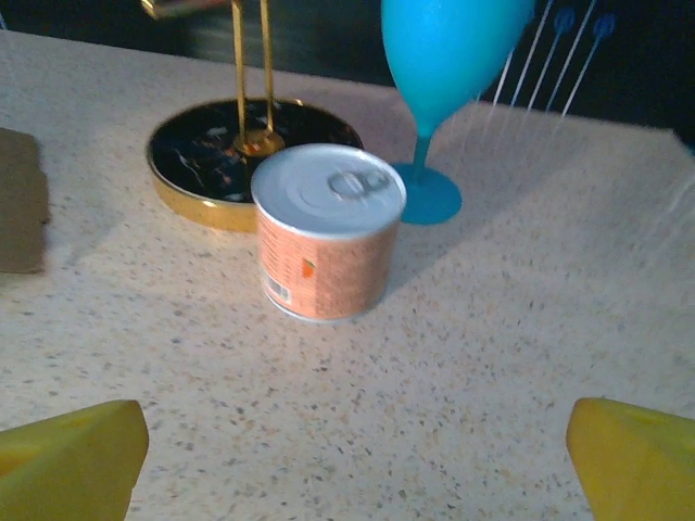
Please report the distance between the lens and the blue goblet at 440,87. It's 9.2 in away.
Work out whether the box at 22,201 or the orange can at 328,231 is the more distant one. The box is the farther one.
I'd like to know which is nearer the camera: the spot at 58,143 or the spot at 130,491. It's the spot at 130,491.
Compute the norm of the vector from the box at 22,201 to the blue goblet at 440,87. Roughly 10.5 in in a straight line.
